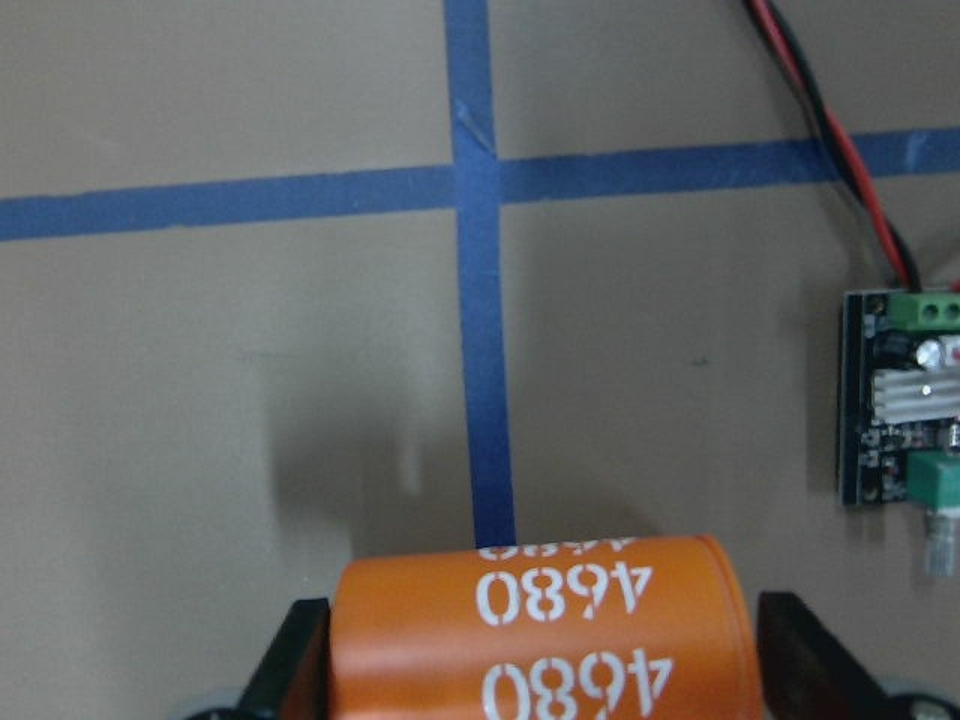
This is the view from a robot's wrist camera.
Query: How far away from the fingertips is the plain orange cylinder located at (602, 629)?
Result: Looks like 0.034 metres.
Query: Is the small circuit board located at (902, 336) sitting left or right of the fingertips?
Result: Confirmed: right.
